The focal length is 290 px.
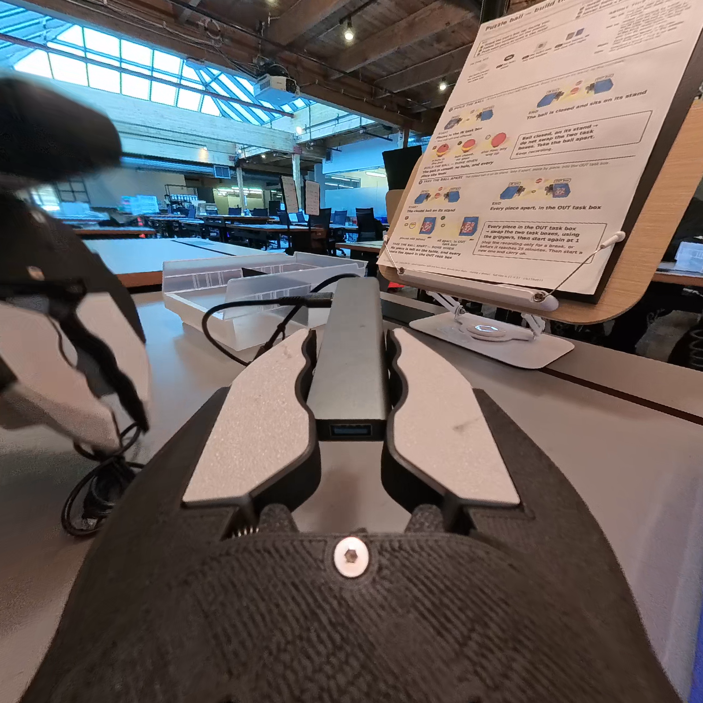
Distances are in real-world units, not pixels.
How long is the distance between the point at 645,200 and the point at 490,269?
147mm

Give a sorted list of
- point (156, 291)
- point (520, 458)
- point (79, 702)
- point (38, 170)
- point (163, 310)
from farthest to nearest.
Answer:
point (156, 291)
point (163, 310)
point (38, 170)
point (520, 458)
point (79, 702)

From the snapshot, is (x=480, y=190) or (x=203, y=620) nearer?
(x=203, y=620)

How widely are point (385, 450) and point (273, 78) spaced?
602.4cm

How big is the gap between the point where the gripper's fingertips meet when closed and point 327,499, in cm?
12.4

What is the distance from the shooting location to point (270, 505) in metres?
0.061

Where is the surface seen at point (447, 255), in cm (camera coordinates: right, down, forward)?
(13.4, -13.4, 40.8)

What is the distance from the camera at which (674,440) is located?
0.266 meters

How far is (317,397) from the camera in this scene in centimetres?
9.7

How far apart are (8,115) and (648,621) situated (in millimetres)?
356

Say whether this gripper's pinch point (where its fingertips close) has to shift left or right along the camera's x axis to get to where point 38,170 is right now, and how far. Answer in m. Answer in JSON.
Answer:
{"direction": "left", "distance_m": 0.146}

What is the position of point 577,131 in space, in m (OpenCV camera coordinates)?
(0.262, -0.254, 0.341)

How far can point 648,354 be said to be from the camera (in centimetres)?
198.9

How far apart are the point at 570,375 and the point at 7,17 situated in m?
7.120

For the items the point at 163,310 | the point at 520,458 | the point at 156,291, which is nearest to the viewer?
the point at 520,458

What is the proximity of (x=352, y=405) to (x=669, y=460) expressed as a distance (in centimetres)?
31.2

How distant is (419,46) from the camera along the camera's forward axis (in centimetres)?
470.0

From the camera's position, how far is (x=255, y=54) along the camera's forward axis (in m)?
4.539

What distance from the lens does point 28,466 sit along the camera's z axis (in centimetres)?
21.8

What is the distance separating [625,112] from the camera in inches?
12.45

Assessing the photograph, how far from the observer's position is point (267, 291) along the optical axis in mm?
409

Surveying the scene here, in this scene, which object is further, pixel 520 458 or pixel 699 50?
pixel 699 50

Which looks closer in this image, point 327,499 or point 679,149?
point 327,499

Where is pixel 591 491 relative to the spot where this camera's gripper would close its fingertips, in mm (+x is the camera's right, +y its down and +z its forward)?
(173, 109, 68)

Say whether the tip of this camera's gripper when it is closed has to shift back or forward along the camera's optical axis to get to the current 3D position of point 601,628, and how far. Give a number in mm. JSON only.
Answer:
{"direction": "back", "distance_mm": 99}

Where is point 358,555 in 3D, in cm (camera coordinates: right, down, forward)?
(0.1, 3.6, 5.2)

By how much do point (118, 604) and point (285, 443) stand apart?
0.038 meters
